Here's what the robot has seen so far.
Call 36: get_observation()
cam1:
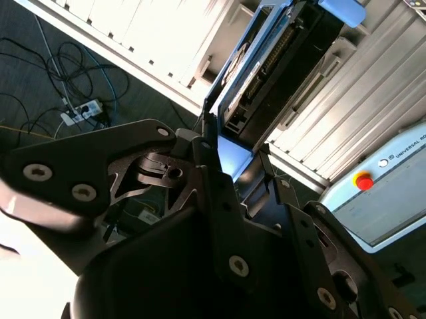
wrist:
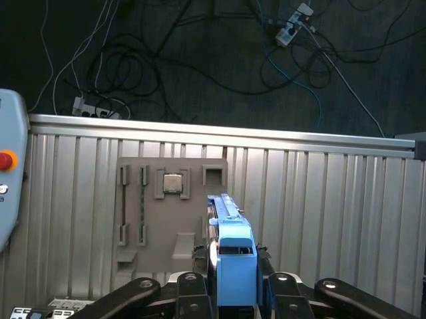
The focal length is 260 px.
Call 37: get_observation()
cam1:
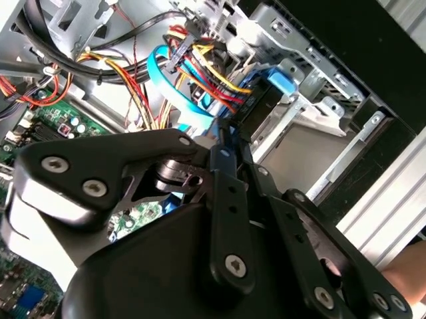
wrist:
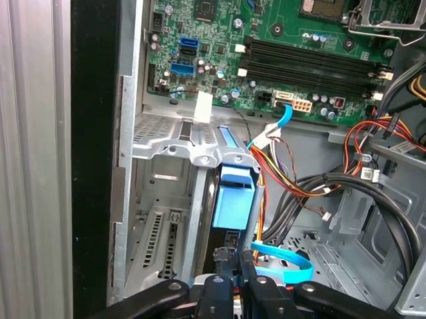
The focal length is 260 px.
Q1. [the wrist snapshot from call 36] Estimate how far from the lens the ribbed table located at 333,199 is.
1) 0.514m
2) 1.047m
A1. 1

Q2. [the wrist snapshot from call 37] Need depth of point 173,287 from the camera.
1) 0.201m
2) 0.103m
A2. 2

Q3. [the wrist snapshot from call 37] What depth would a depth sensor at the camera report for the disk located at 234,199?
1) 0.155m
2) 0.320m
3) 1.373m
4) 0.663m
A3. 1

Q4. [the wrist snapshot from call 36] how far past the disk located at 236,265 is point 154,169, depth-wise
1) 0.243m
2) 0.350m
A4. 2

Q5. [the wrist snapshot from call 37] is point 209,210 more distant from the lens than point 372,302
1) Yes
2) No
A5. 2

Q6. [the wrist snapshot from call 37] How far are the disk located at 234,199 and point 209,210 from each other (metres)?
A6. 0.019m

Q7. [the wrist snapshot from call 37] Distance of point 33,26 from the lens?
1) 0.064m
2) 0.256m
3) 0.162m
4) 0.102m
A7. 2

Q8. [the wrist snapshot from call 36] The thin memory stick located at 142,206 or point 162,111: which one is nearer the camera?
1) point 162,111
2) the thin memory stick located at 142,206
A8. 2

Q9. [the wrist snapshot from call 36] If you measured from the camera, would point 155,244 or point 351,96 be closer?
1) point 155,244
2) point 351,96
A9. 1

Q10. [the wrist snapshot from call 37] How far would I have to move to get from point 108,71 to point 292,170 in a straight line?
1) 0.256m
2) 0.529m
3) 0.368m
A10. 1

